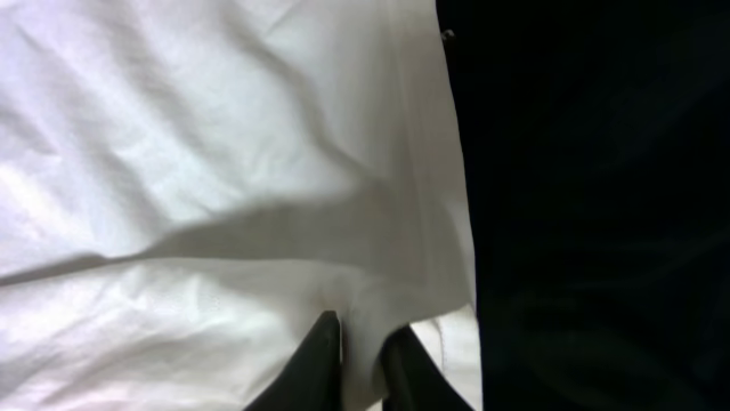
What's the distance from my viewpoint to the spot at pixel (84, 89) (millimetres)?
185 mm

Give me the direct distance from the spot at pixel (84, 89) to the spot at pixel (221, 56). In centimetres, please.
8 cm

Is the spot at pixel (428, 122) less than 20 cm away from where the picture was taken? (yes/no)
yes

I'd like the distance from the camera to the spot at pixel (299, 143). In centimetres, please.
16 cm

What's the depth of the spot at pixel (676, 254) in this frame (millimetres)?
134 mm

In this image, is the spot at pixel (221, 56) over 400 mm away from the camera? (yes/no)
no

